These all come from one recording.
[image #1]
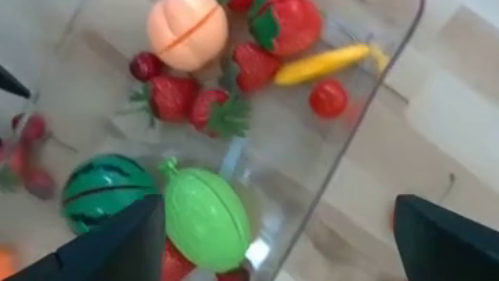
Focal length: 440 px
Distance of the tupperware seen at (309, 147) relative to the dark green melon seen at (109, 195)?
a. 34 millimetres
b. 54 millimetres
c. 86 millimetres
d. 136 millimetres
d.

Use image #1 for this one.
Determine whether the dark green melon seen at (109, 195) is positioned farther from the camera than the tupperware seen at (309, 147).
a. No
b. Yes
a.

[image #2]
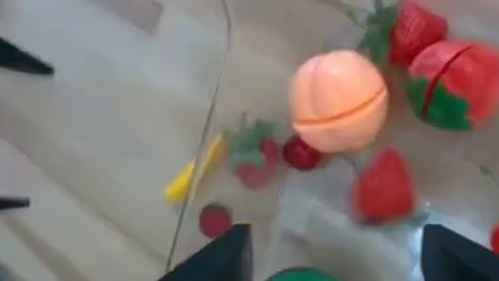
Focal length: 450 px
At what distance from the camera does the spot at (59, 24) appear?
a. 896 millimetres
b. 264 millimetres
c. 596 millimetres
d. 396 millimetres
d.

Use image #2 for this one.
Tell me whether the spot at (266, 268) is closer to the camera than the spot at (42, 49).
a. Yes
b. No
a.

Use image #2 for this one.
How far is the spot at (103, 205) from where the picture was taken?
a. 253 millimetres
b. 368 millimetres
b.

